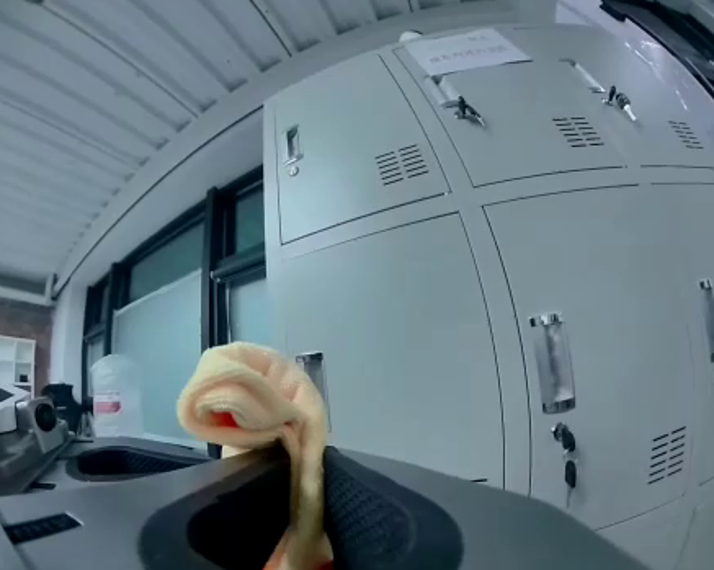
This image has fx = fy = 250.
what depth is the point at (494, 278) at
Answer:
0.287 m.
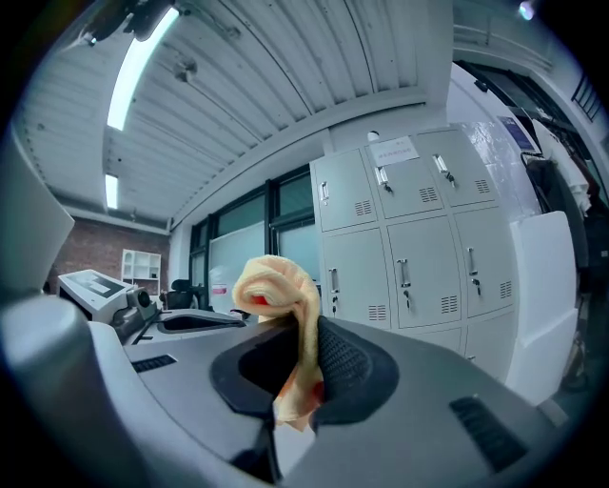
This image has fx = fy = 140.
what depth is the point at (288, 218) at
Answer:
1.703 m.
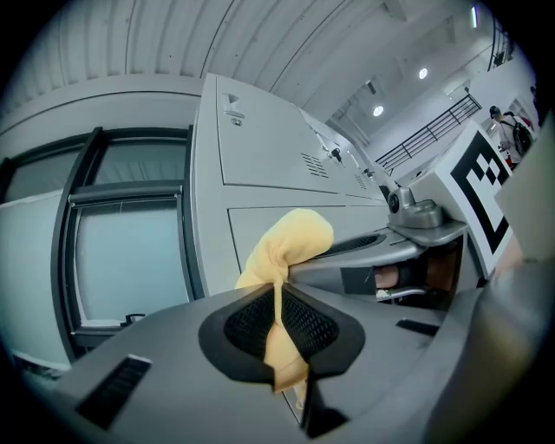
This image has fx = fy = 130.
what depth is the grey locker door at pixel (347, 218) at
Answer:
0.267 m.
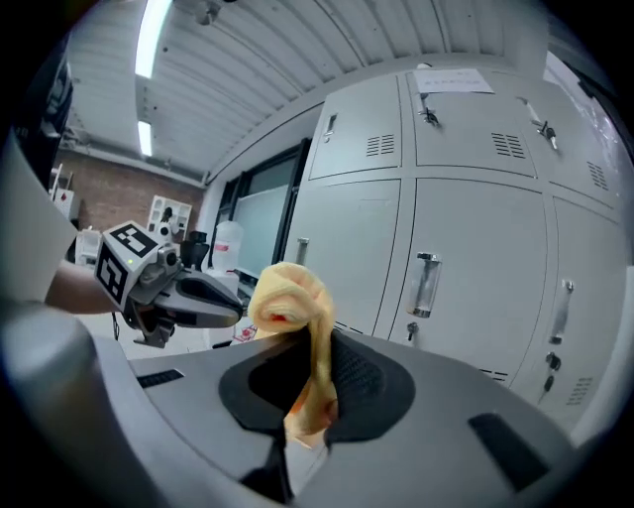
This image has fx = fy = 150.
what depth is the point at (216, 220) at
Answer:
3.286 m.
